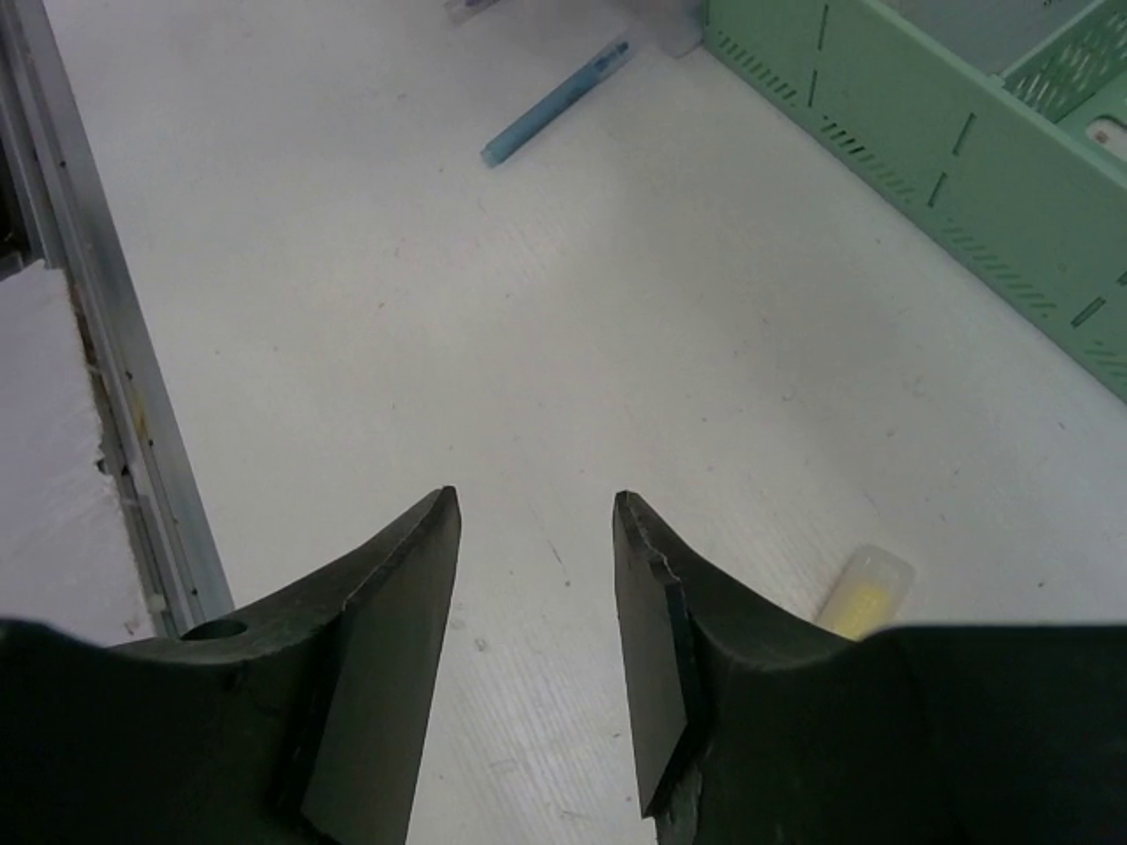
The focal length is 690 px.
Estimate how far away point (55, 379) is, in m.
0.41
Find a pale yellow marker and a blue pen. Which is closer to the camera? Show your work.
Pale yellow marker: pixel (870, 590), depth ≈ 28.3 cm
Blue pen: pixel (617, 53), depth ≈ 39.3 cm
Compare the depths: 28.3 < 39.3
Closer to the camera: pale yellow marker
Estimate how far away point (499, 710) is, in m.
0.30
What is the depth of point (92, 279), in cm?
44.3
